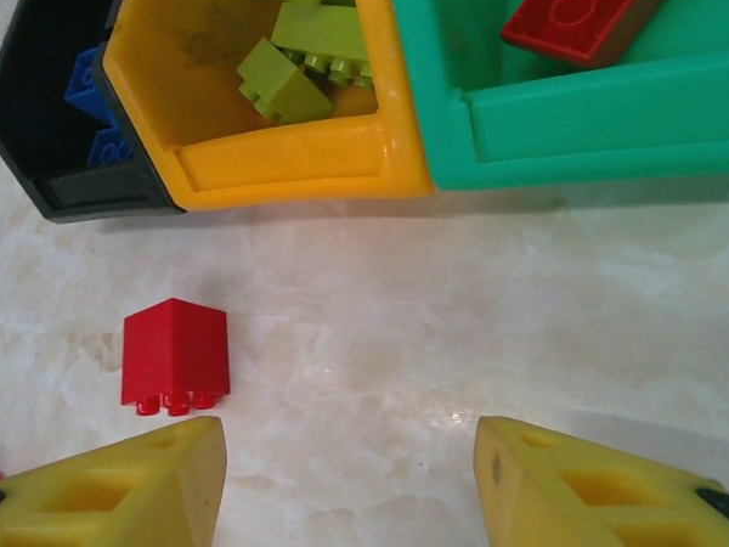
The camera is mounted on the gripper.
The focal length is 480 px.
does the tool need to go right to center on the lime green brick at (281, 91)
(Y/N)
N

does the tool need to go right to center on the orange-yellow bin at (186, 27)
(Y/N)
N

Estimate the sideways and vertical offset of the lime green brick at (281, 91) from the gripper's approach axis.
The alignment correction needed for the lime green brick at (281, 91) in the gripper frame is 2.8 centimeters left and 4.9 centimeters up.

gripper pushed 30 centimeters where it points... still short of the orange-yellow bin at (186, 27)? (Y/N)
N

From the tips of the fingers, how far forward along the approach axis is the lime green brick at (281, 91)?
The axial distance from the jaws to the lime green brick at (281, 91) is 14.0 centimeters.

